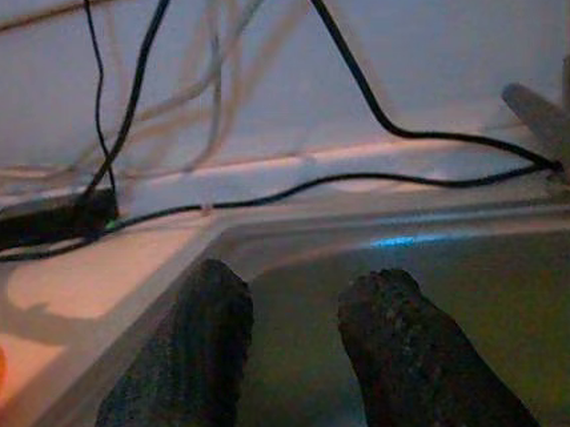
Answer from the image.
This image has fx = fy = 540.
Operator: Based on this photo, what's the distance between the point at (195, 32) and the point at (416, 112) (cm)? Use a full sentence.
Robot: The distance separating the point at (195, 32) and the point at (416, 112) is roughly 18.7 centimetres.
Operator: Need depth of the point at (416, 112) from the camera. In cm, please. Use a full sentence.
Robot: The depth of the point at (416, 112) is 41.8 centimetres.
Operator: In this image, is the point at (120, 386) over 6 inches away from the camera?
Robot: no
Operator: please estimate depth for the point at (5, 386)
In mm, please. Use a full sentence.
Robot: From where the picture was taken, the point at (5, 386) is about 272 millimetres away.
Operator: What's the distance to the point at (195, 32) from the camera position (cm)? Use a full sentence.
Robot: From the lens, the point at (195, 32) is about 43.5 centimetres away.
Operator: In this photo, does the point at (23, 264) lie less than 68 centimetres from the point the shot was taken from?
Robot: yes
